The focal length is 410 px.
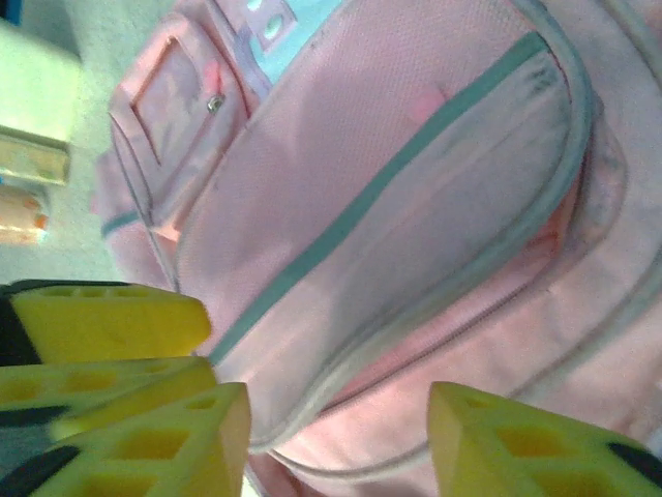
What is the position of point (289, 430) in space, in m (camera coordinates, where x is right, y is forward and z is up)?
(-0.019, 0.175, -0.077)

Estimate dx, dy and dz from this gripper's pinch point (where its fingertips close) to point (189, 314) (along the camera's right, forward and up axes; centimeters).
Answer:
(-5.5, 6.0, 1.1)

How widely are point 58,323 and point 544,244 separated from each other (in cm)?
17.3

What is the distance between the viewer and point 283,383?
0.178 metres

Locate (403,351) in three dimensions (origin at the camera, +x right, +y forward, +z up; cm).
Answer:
(3.0, 17.2, -4.2)

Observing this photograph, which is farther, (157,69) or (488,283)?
(157,69)

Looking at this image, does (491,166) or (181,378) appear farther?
(491,166)

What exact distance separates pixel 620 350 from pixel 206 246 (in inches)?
7.75

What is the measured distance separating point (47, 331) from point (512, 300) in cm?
16.5

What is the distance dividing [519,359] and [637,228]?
5.9 cm

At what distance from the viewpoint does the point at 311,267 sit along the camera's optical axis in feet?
0.573

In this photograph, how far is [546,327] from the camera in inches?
5.66

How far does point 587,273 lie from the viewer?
13.7cm

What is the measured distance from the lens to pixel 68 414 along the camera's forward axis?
2.95 inches

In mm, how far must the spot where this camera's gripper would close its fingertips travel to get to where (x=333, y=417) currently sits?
106

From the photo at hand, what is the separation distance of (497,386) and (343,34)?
6.50 inches

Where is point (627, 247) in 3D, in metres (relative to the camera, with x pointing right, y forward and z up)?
(0.096, 0.131, 0.002)

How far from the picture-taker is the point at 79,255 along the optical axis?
18.24 inches

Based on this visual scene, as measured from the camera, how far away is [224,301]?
0.719ft

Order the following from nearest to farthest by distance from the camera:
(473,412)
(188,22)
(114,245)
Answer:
(473,412)
(188,22)
(114,245)

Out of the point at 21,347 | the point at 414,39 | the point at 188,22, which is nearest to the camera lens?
the point at 21,347

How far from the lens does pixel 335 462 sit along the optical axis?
193 mm

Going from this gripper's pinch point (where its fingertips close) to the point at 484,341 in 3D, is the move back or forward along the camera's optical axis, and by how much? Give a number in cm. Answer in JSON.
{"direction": "forward", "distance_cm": 6.1}

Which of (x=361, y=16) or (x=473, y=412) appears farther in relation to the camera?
(x=361, y=16)

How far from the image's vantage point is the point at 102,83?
0.459 metres

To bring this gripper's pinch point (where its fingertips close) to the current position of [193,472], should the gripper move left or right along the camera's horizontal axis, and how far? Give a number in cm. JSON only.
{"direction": "left", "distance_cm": 2.2}

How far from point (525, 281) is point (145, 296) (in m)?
0.142
